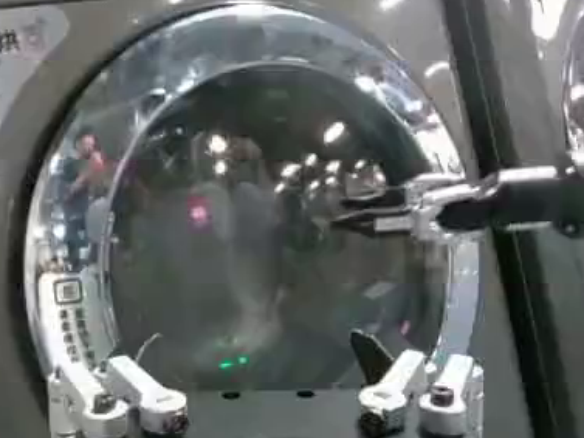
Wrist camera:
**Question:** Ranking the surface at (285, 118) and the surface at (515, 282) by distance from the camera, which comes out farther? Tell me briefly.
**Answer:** That would be the surface at (515, 282).

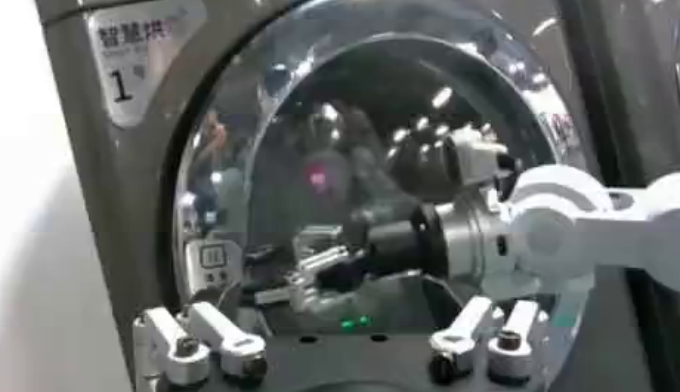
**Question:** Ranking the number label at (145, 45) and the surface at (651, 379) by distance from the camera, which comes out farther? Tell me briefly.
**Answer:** That would be the surface at (651, 379).

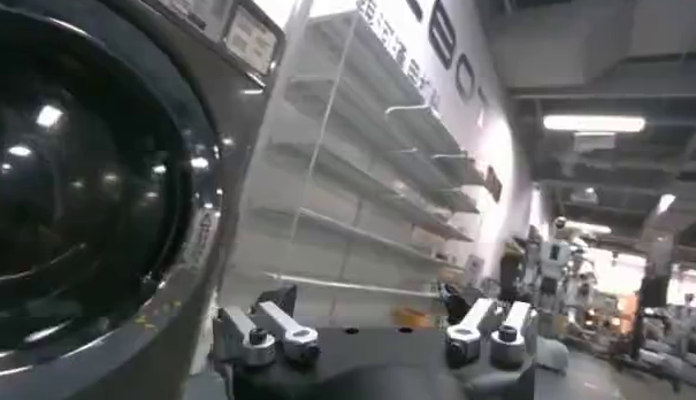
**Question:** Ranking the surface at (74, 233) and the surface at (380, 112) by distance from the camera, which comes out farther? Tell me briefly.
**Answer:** That would be the surface at (380, 112).

